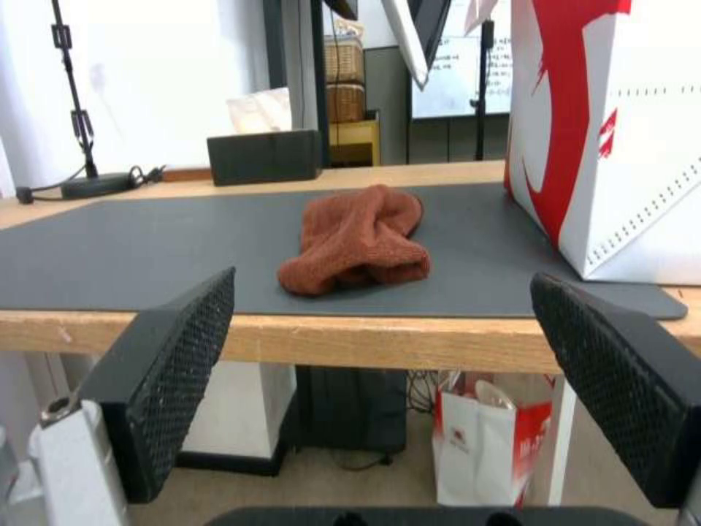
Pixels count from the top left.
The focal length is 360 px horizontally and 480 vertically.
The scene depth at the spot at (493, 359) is 0.22 m.
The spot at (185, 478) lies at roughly 1.23 m from the camera.
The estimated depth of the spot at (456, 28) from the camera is 2.13 m.
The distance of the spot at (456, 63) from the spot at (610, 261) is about 2.19 m.
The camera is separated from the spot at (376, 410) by 1.28 m.
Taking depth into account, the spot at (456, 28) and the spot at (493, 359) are 2.29 m apart.
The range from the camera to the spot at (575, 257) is 0.26 m.
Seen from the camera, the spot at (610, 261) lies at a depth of 0.25 m.
